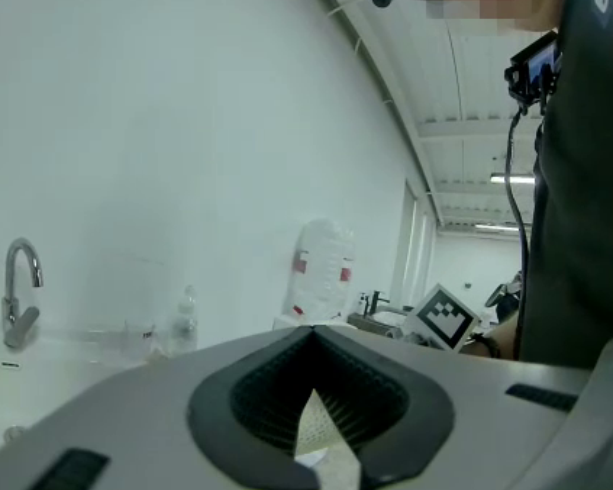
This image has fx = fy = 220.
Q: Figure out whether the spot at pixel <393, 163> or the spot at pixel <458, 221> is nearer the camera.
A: The spot at pixel <393, 163>.
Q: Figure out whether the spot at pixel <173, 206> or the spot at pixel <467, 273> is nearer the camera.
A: The spot at pixel <173, 206>.
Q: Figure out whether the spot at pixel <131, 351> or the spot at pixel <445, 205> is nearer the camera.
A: The spot at pixel <131, 351>.
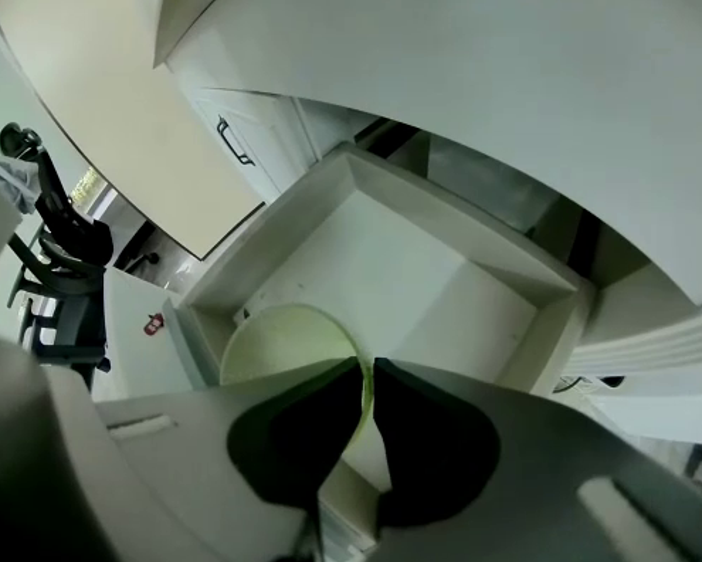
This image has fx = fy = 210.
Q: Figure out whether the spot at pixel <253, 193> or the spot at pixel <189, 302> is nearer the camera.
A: The spot at pixel <189, 302>.
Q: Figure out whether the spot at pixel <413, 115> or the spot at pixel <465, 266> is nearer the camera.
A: The spot at pixel <413, 115>.
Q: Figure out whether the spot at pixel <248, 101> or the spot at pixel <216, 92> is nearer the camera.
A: The spot at pixel <248, 101>.
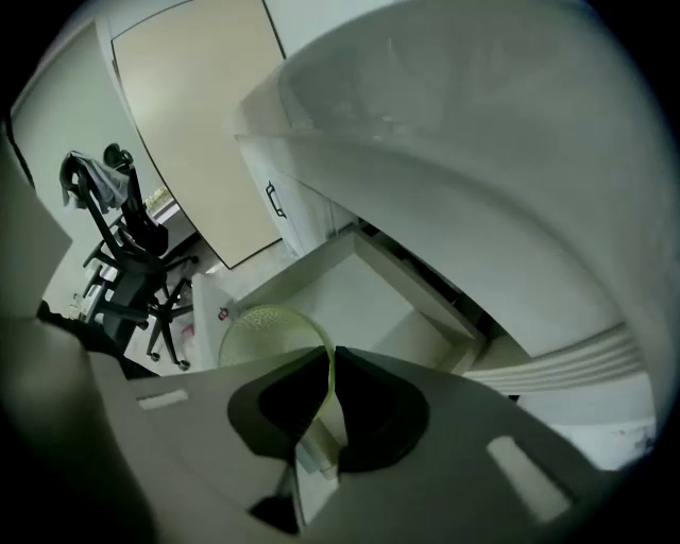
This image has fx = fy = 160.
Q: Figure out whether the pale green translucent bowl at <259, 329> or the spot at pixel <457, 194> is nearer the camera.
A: The spot at pixel <457, 194>.
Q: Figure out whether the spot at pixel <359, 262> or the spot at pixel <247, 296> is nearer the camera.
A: The spot at pixel <247, 296>.
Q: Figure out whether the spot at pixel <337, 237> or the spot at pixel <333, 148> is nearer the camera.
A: The spot at pixel <333, 148>.
